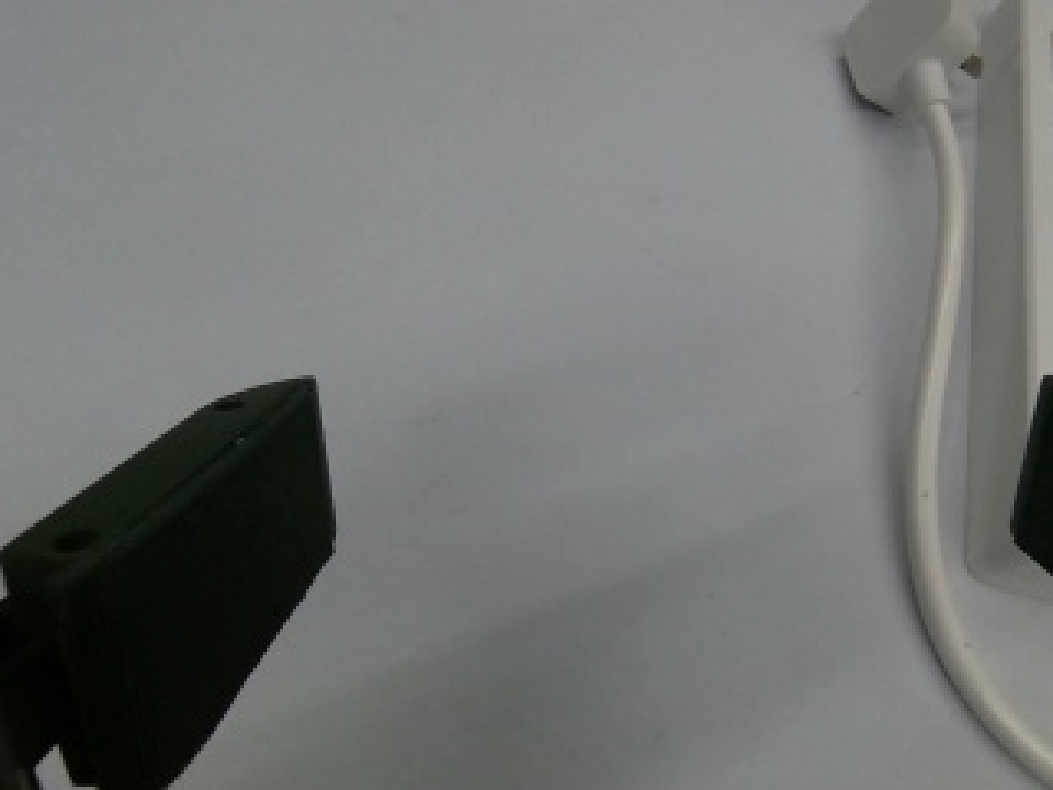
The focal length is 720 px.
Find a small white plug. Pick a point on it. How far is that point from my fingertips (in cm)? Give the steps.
Where the fingertips would meet: at (686, 443), depth ≈ 11.4 cm
Small white plug: at (903, 31), depth ≈ 22.2 cm
Ahead = object depth - fingertip depth = 22.2 - 11.4 = 10.8 cm
Right of the fingertips ≈ 7.7 cm
Down from the fingertips ≈ -12.1 cm
Distance = √(ahead² + right² + down²) = √(10.8² + 7.7² + (-12.1)²) = 18.0 cm
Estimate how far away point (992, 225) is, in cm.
20.7
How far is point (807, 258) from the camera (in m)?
0.205
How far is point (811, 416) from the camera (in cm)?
18.1
